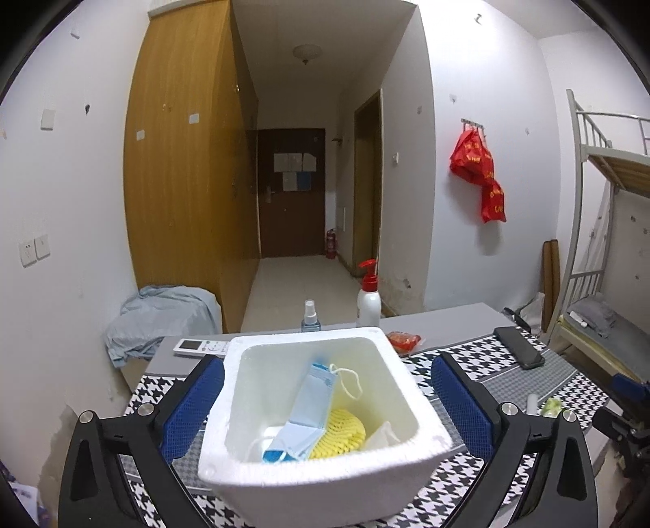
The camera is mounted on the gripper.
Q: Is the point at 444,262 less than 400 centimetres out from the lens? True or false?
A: true
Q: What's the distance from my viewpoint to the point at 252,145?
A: 285.9 centimetres
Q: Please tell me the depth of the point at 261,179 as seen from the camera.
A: 348.1 centimetres
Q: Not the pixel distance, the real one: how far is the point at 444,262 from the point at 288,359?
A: 145.2 centimetres
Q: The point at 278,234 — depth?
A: 382.5 centimetres
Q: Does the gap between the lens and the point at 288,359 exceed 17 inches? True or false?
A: false
